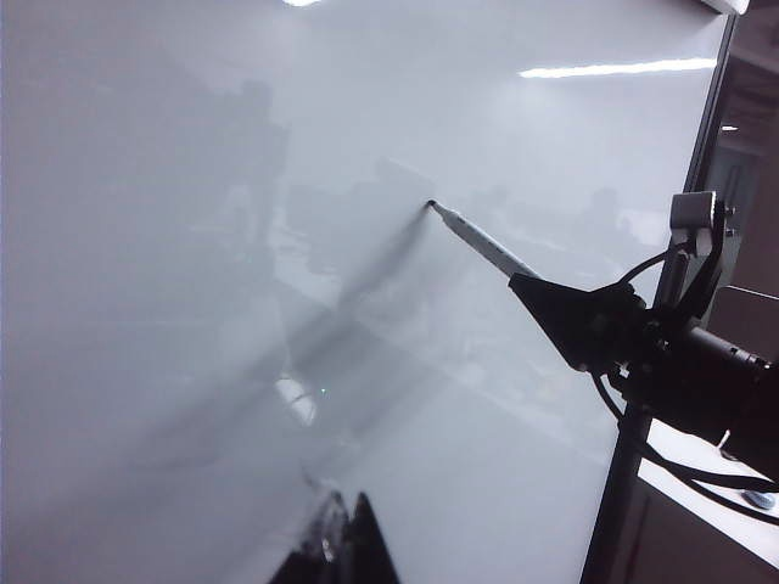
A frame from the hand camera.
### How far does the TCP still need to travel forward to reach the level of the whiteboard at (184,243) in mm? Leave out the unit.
236

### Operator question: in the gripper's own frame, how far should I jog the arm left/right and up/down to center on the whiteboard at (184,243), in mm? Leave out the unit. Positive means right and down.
[-121, 54]

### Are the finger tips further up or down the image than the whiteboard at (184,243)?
down

